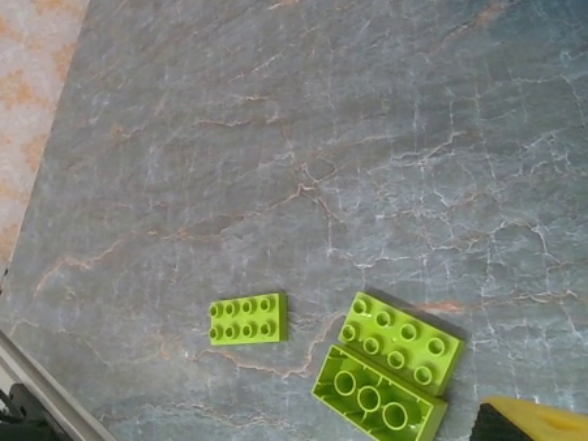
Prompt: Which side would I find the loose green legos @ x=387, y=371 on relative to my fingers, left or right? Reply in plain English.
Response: The loose green legos @ x=387, y=371? right.

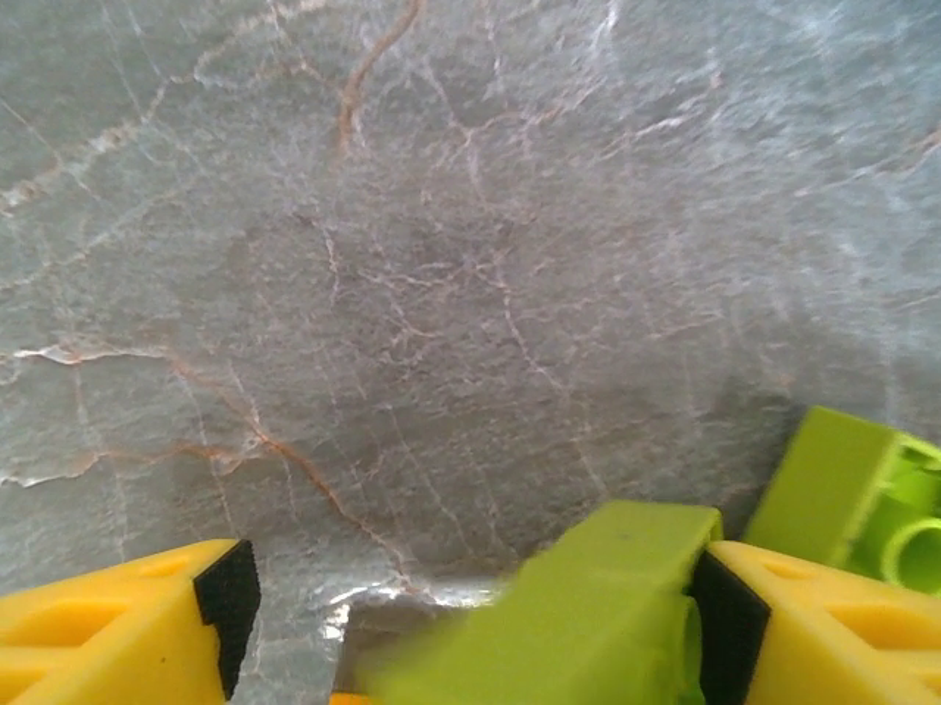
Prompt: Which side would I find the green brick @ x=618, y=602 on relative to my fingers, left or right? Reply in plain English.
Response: The green brick @ x=618, y=602? right.

